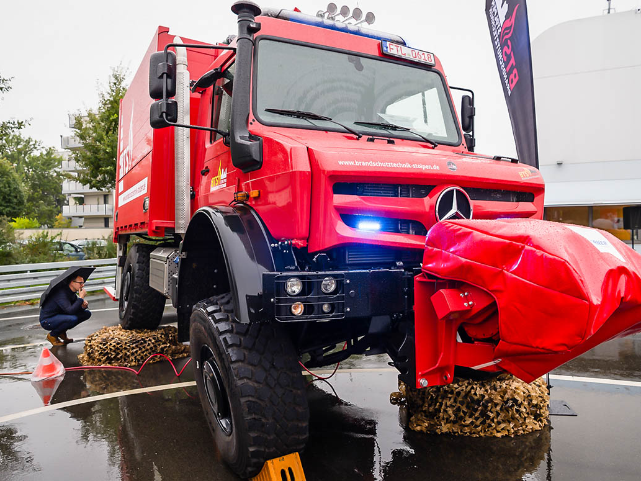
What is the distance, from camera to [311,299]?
8.70ft

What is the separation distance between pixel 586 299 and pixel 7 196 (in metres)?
37.3

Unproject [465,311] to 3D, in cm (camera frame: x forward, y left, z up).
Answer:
(241, -69, -34)

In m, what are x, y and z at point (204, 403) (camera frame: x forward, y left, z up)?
(3.52, 0.81, -1.13)

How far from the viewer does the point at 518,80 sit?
7.06 m

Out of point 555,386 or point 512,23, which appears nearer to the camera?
point 555,386

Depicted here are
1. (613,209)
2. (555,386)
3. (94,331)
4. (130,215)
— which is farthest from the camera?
(613,209)

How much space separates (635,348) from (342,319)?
5837 millimetres

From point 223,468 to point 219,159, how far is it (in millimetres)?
2327

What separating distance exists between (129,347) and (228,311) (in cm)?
365

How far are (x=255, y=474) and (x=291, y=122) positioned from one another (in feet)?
7.35

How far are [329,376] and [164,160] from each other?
2.93m

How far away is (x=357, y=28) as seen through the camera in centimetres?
423

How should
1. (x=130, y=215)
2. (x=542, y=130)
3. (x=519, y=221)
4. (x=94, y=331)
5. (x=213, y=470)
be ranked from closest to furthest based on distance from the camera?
(x=519, y=221) < (x=213, y=470) < (x=130, y=215) < (x=94, y=331) < (x=542, y=130)

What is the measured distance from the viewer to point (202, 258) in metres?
4.23

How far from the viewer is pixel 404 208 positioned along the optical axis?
3013 millimetres

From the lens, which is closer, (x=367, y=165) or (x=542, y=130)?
(x=367, y=165)

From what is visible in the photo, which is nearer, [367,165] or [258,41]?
[367,165]

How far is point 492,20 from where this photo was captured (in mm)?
7771

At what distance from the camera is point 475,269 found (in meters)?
2.35

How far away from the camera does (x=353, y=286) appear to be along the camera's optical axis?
272cm

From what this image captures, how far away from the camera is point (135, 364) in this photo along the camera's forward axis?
6.19m

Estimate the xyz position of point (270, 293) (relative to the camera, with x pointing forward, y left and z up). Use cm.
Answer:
(272, 27, -29)
